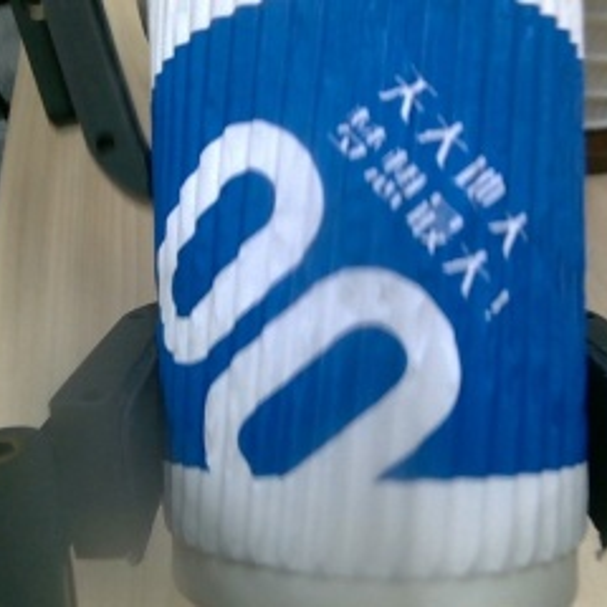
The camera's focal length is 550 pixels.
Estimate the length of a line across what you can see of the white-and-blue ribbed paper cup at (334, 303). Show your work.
True size ≈ 5.2 cm
Edge pixels: (160, 305), (582, 301)
Apparent size = √((582 − 160)² + (305 − 301)²) = 422 px
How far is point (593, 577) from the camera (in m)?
0.15
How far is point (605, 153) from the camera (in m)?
0.22
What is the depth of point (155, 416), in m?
0.08
